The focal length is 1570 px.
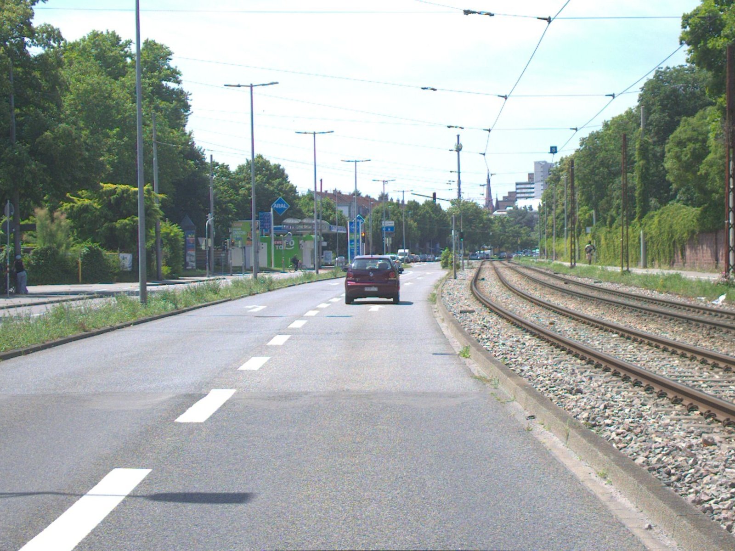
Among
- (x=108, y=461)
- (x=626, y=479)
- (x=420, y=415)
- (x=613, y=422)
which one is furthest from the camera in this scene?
(x=420, y=415)

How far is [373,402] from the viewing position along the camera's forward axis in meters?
16.5

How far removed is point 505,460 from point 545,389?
514 cm

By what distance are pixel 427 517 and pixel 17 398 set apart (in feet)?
28.5

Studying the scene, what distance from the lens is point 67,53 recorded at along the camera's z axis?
245 feet

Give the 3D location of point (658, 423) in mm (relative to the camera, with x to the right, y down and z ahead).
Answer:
(2388, 1210, 12905)

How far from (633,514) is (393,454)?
333 cm

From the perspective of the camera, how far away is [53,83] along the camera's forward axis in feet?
242

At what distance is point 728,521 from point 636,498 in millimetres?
963

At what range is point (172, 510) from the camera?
30.9ft

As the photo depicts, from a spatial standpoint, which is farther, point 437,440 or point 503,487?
point 437,440

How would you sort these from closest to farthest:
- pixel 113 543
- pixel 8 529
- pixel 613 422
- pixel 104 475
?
pixel 113 543
pixel 8 529
pixel 104 475
pixel 613 422

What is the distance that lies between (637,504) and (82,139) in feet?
206

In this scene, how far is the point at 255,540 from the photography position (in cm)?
853

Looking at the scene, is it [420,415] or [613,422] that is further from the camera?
[420,415]

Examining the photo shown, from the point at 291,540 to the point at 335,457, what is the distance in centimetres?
355

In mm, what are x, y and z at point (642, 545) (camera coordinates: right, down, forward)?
(1443, 1409, 8250)

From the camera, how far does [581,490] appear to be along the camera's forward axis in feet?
33.5

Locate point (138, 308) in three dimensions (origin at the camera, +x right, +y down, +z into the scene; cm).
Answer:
(-503, 72, 3473)

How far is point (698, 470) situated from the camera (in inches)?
399

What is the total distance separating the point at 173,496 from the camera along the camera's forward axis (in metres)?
10.1

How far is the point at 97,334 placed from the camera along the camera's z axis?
28630 mm

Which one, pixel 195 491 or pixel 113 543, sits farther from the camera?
pixel 195 491
